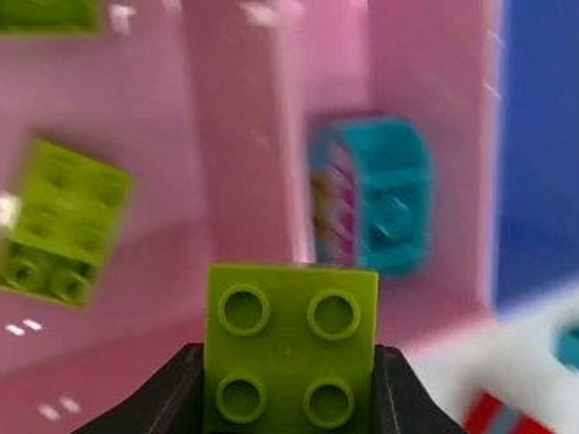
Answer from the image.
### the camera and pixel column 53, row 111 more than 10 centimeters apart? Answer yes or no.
Yes

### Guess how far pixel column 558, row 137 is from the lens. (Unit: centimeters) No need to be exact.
29 centimeters

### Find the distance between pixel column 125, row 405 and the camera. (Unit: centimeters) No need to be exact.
11 centimeters

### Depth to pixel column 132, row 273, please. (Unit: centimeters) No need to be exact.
25 centimeters

